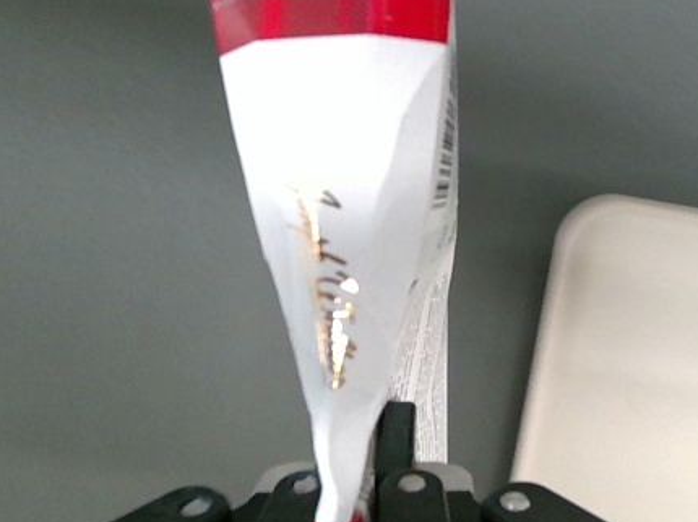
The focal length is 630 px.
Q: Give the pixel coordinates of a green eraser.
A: not in the image
